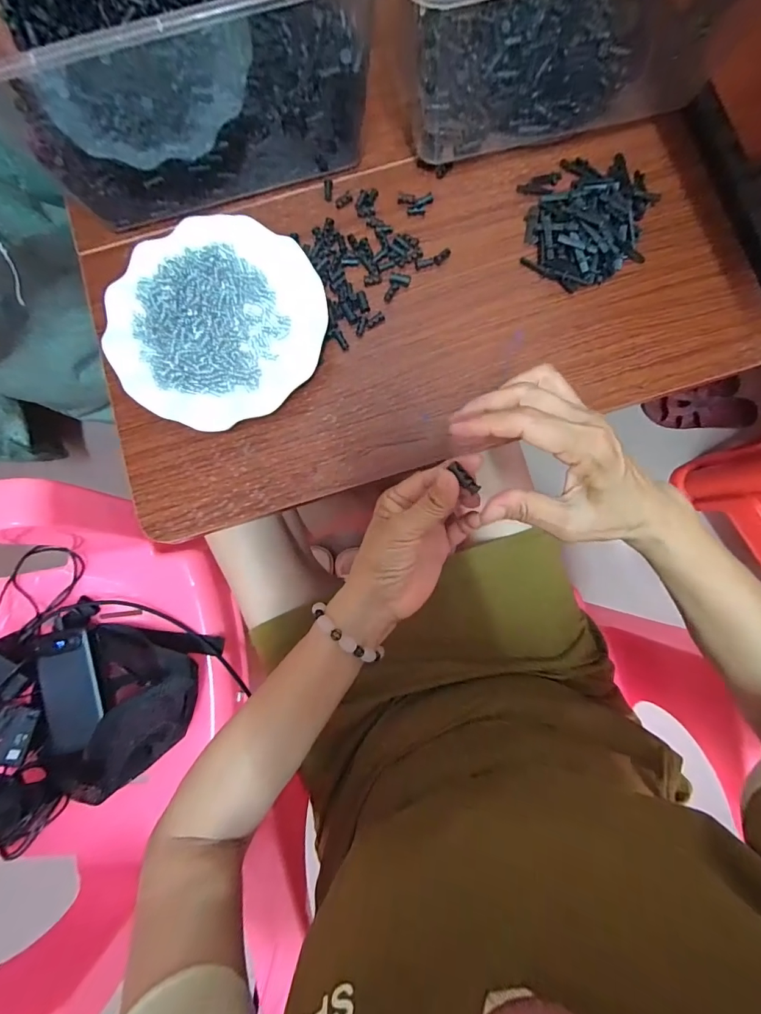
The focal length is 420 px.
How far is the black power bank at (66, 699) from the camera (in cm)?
55.9
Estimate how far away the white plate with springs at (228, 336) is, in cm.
36.9
